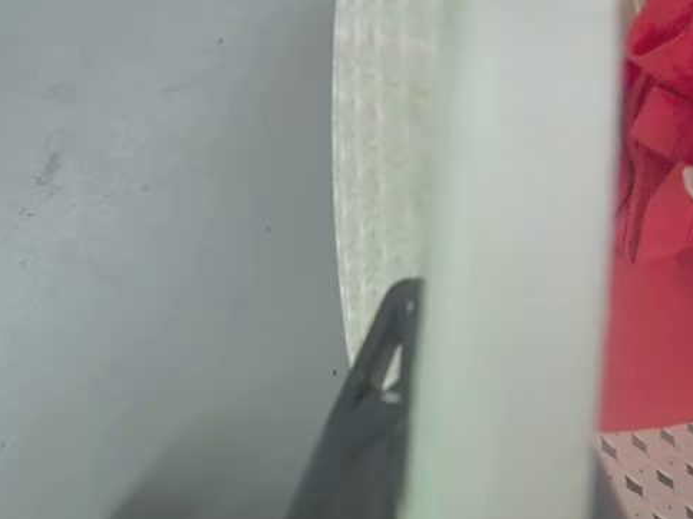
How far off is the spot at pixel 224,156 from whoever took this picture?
39.8 cm
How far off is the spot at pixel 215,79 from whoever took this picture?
39.0 cm
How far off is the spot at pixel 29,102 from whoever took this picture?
38.9 cm
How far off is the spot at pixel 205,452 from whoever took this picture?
43.4 cm
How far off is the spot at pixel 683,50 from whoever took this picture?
19.0 cm
